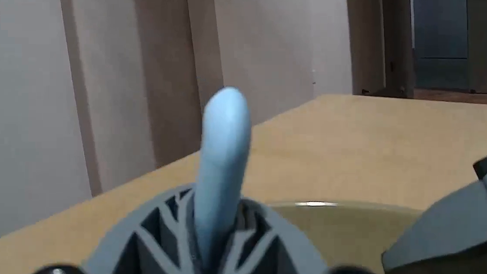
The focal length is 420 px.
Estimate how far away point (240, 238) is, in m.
0.097
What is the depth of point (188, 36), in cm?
213.9
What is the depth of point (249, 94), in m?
2.205
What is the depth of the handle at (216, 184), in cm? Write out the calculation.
Real size ≈ 1.1 cm
Endpoints: (195, 182), (241, 187)
Size in pixels = √((241 - 195)² + (187 - 182)²) = 46 px
Distance = focal length × real size / size in pixels = 420 × 1.1 / 46 = 10.0 cm
